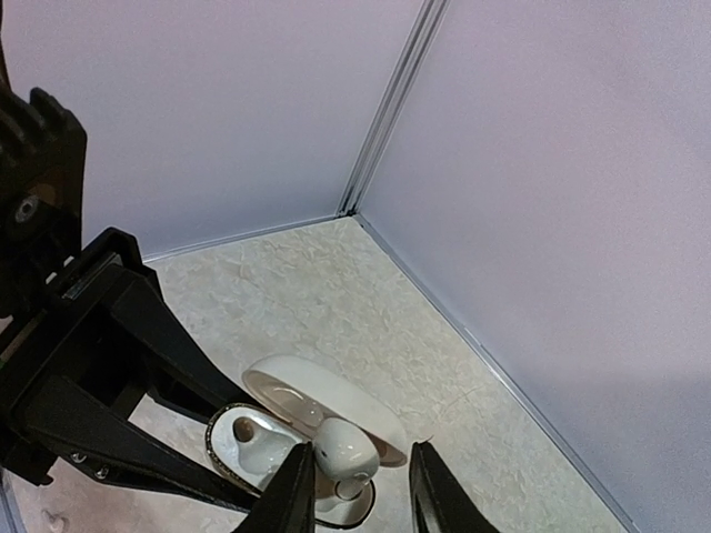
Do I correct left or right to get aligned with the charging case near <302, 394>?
Left.

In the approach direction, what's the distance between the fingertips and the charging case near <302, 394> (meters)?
0.010 meters.

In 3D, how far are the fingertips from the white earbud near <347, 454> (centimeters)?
1.2 centimeters.

